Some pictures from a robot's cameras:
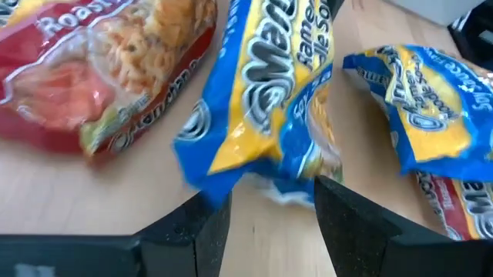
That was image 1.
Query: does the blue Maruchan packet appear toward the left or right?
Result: right
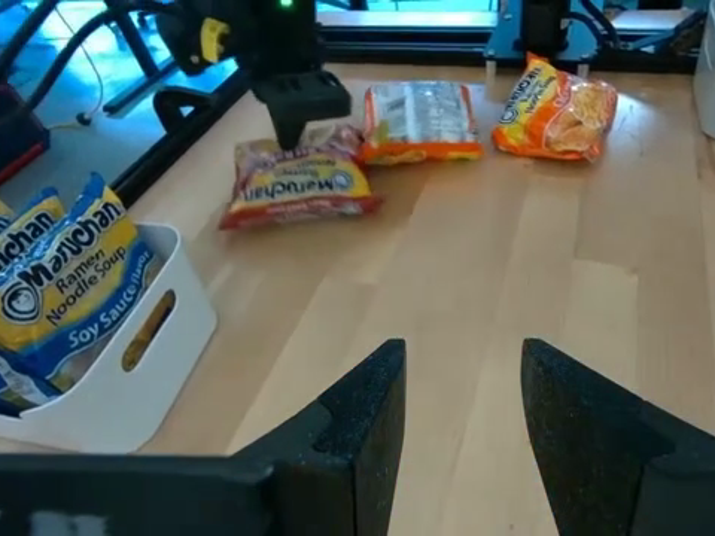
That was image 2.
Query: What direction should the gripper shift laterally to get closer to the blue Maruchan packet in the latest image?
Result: left
